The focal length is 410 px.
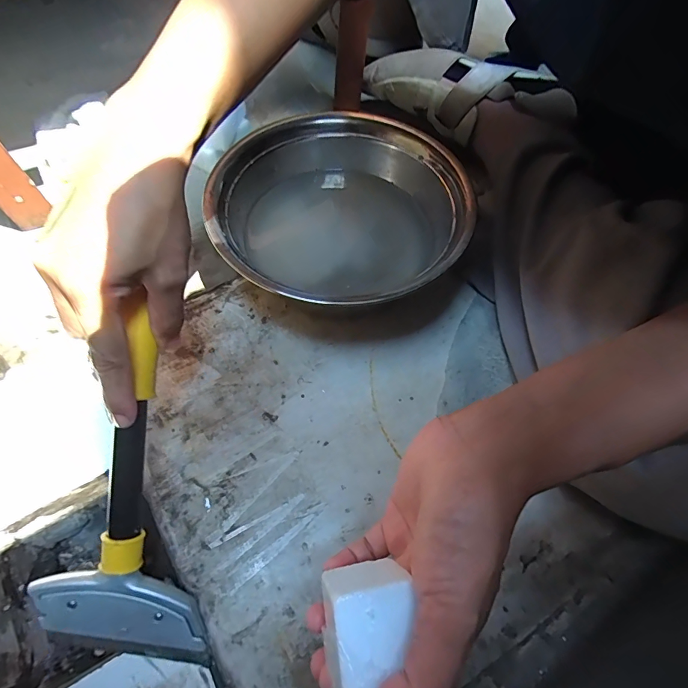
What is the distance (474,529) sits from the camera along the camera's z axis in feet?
0.529

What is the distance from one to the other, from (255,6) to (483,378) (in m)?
0.306

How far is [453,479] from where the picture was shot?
0.576 feet

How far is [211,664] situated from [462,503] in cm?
21.1

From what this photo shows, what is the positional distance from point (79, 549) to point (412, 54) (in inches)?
23.38

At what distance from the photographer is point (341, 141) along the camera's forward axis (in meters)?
0.417

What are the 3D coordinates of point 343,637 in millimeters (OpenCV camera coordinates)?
(0, 116, 163)

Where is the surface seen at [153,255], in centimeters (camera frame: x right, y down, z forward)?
(-10.1, -4.7, 21.8)

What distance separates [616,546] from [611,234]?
0.744 feet

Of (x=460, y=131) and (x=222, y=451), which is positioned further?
(x=460, y=131)

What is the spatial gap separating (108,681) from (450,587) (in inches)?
9.35

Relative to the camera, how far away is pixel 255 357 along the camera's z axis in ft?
1.202

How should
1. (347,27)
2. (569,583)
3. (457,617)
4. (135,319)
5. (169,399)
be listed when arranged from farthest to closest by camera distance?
(347,27)
(169,399)
(569,583)
(135,319)
(457,617)

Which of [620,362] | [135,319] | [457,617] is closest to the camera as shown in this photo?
[457,617]

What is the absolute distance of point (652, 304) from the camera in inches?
10.17

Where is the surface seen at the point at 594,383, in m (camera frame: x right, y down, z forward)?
(0.119, 0.019, 0.195)

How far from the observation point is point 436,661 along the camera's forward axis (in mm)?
152

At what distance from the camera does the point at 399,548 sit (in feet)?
0.720

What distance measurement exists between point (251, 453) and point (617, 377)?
0.820 feet

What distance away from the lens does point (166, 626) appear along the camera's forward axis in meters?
0.256

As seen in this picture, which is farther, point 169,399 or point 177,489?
point 169,399

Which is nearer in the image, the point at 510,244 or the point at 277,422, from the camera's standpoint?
the point at 277,422

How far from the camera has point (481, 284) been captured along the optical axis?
406 millimetres
